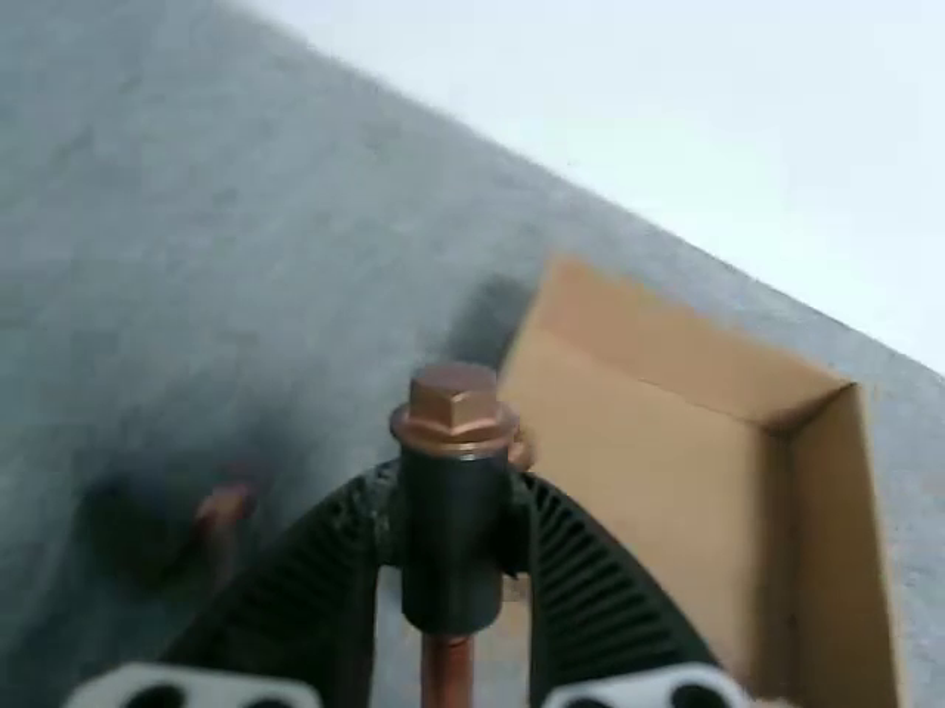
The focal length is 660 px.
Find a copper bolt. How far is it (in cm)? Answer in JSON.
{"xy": [454, 416], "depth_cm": 9.7}
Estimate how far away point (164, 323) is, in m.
0.274
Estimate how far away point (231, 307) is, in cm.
28.9
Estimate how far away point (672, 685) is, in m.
0.073
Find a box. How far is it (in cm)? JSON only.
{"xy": [713, 449], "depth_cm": 31.0}
